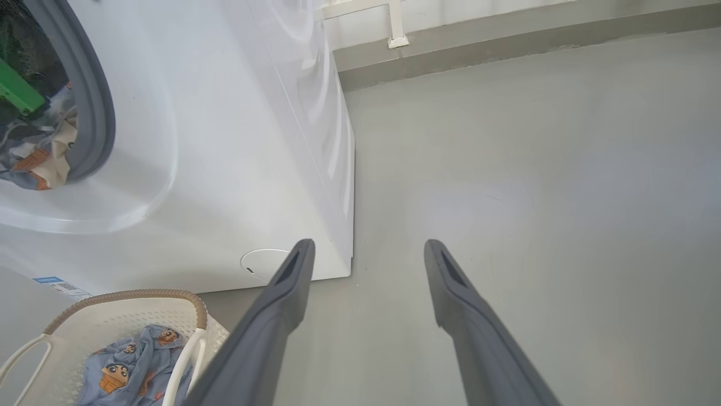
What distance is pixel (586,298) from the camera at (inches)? 14.1
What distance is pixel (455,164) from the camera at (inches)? 23.2
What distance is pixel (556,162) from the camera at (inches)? 20.9
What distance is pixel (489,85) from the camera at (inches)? 29.7
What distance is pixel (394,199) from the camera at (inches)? 22.1
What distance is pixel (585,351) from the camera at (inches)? 12.6
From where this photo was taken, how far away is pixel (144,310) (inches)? 15.6
